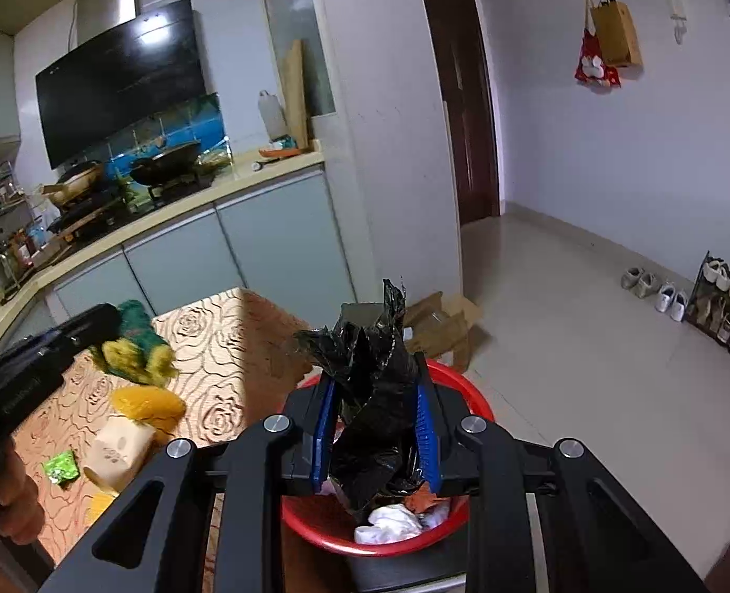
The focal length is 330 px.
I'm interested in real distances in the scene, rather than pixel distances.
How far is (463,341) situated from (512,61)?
5.774 feet

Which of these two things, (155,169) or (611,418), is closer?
(611,418)

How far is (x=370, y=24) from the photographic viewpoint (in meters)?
0.613

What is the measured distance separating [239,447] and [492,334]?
51.56 inches

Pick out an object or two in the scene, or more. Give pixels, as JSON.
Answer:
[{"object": "crumpled black plastic bag", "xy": [372, 391]}]

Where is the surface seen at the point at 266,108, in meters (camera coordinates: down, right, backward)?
(-0.851, -0.457, -1.255)

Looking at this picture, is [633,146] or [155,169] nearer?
[155,169]

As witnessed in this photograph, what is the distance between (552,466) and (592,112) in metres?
1.896

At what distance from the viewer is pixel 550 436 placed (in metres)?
0.820

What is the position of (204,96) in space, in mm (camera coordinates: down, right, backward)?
(-908, -752, -1150)

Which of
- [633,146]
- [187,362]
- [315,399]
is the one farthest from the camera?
[633,146]

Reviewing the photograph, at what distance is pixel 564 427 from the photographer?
82.6 cm

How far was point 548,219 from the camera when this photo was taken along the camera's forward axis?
184.0cm

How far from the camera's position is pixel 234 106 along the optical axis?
4.045ft

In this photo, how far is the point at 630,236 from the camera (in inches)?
51.31

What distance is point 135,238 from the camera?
862 mm

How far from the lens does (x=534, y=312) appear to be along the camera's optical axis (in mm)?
1291

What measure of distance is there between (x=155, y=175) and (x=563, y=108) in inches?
79.68
